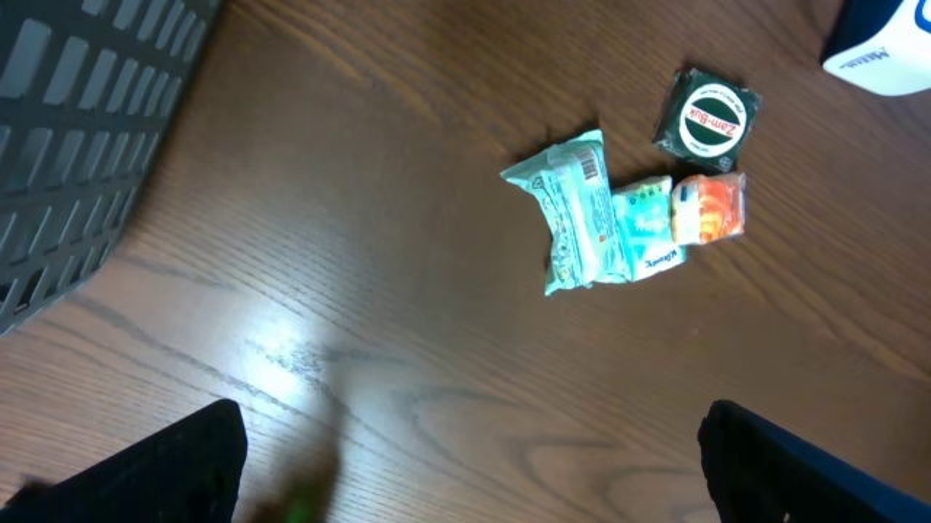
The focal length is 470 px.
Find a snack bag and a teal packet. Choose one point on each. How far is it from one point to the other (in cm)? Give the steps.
Snack bag: pixel (709, 217), depth ≈ 35.9 cm
Teal packet: pixel (563, 175), depth ≈ 34.5 cm
Gap in the image plane ≈ 11.8 cm
Depth gap = 35.9 - 34.5 = 1.4 cm
Straight-line distance = sqrt(gap in the image plane^2 + depth gap^2) = sqrt(11.8^2 + 1.4^2) = 11.9 cm
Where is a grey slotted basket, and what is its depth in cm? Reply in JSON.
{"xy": [98, 55], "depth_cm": 20.0}
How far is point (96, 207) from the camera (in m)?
0.264
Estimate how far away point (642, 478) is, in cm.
45.6
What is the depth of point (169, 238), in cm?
33.7
